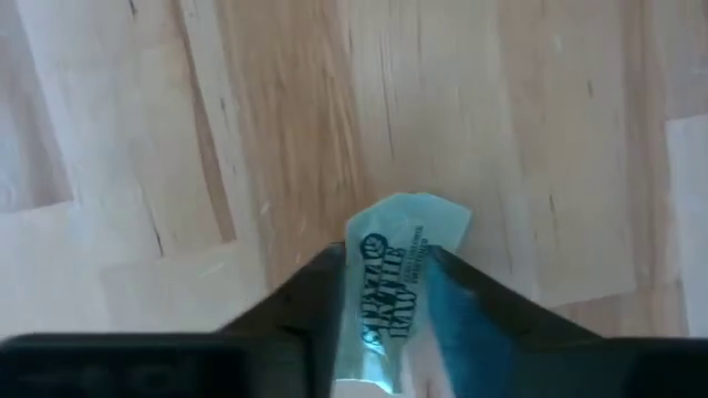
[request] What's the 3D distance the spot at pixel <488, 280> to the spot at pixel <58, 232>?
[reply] 12.1 centimeters
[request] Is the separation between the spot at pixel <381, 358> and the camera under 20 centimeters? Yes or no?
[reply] Yes
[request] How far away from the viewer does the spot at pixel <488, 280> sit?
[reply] 8.2 centimeters
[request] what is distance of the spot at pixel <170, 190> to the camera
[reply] 10.3 centimeters
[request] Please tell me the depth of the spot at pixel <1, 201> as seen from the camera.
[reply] 10.4 centimeters
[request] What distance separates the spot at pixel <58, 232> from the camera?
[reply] 10.5 centimeters
